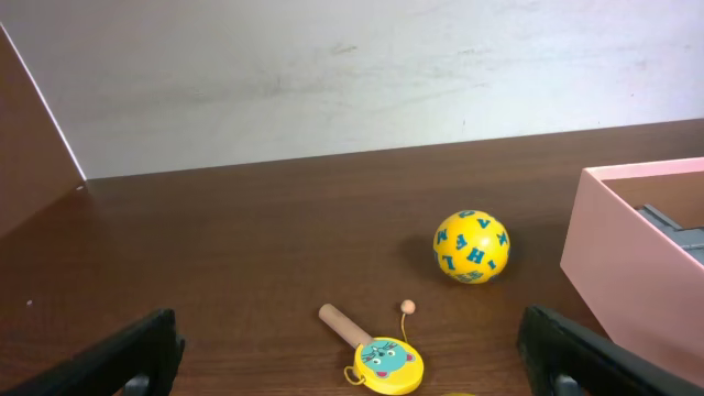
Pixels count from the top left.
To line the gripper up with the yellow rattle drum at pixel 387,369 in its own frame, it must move fifteen centimetres down.
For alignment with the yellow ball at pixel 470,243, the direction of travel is right.
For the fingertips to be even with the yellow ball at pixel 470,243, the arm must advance nineteen centimetres.
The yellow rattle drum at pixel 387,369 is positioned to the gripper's right.
